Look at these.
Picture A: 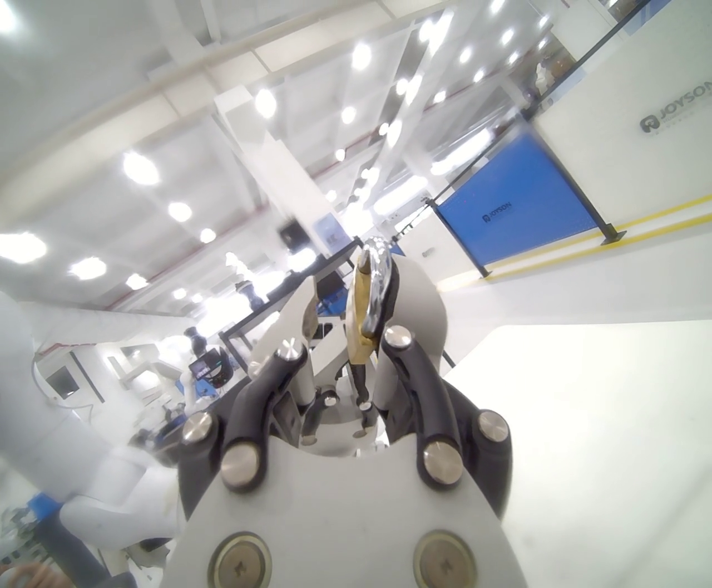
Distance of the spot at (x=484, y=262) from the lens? about 330 cm
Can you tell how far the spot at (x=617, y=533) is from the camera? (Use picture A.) about 20 cm
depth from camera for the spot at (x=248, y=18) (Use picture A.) about 278 cm
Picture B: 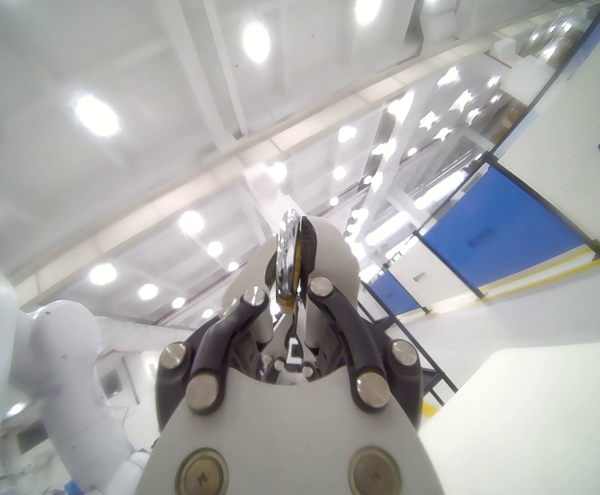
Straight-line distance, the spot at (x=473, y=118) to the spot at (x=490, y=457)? about 754 cm
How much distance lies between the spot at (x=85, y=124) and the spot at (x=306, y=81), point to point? about 313 cm
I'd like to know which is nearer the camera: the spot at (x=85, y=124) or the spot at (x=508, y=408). the spot at (x=508, y=408)
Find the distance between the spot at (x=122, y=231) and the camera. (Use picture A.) about 386 cm
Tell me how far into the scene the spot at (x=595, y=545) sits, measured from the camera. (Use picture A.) about 20 cm
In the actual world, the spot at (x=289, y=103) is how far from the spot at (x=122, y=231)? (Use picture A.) about 313 cm
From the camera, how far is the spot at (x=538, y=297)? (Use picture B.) about 179 cm
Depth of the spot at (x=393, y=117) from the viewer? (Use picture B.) about 468 cm
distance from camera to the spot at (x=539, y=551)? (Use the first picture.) about 23 cm
